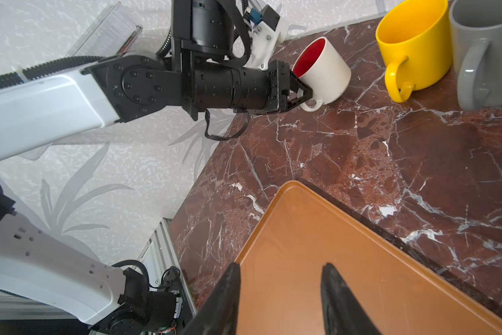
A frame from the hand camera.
Starting at the yellow mug at 416,13 in the picture, which direction, left or right, leads horizontally to the red-lined mug at 322,69?

Left.

If a vertical line is drawn on the image halfway between the yellow mug at 416,13 and the red-lined mug at 322,69, is the yellow mug at 416,13 to its right or left?

Right.

